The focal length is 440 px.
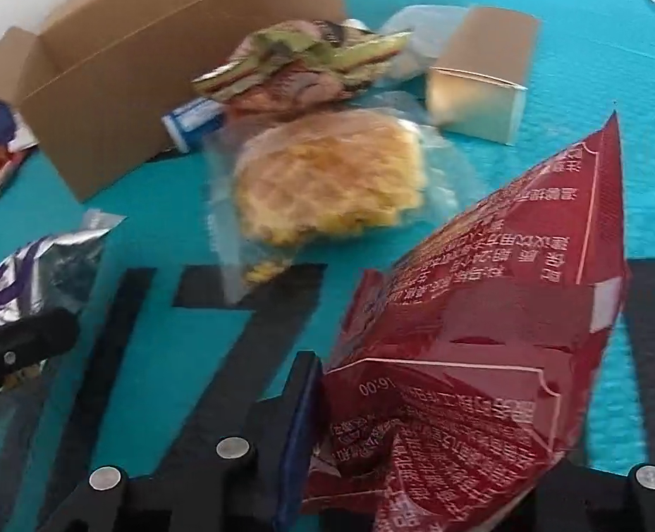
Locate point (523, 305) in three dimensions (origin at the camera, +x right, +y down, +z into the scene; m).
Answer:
(0.031, 0.006, 0.064)

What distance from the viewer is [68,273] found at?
0.161m

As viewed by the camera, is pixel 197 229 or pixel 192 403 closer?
pixel 192 403

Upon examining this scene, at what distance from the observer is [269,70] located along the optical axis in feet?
0.612

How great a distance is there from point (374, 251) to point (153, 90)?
0.179 metres

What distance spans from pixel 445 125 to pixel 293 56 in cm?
8.5

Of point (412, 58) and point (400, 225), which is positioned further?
point (412, 58)

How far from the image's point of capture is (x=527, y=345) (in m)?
0.061

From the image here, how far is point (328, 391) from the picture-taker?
0.290ft

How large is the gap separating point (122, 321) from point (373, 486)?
15.1cm

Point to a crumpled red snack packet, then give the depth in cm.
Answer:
(500, 307), 6.6 cm

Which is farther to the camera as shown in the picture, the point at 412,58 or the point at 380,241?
the point at 412,58

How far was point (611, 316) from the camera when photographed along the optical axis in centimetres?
5.6

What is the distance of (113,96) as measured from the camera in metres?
0.229

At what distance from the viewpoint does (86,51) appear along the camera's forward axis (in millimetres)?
377

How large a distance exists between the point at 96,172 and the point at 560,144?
0.281 metres

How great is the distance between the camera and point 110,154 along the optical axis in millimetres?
256

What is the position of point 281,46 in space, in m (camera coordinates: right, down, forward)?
(-0.021, -0.091, 0.164)

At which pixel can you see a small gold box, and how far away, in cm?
(484, 82), 17.5 cm
